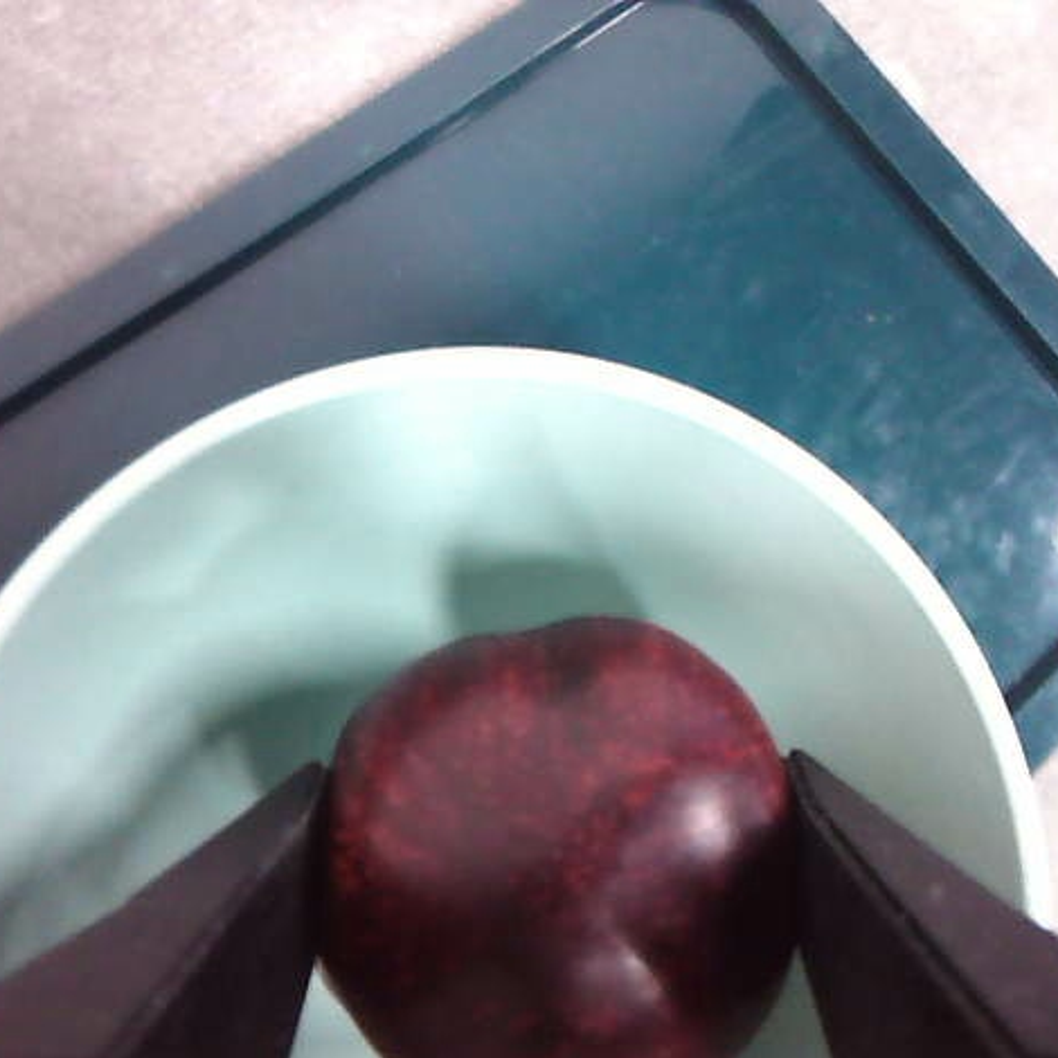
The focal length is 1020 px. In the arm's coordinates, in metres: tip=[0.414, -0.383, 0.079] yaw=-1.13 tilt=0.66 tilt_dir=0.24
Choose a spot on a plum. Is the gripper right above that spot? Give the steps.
Plum: pixel (557, 845)
Spot straight below the gripper: (569, 787)
Offset right in the picture ≈ -0.006 m
Offset up in the picture ≈ -0.007 m
Picture right, in the arm's axes = (cos(yaw), sin(yaw)) = (cos(-1.13), sin(-1.13)) = (0.427, -0.904)
Picture up, in the arm's axes = (-sin(yaw), cos(yaw)) = (0.904, 0.427)
Move = offset right × picture right + offset up × picture up = -0.006 × (0.427, -0.904) + (-0.007) × (0.904, 0.427) = (-0.009, 0.002) m
Goal = tip + move = (0.414, -0.383) + (-0.009, 0.002) = (0.405, -0.381) m
Length of the move = √((-0.009)² + 0.002²) = 0.009 m
Lined up (within 0.02 m)? 0.009 < 0.02, so yes
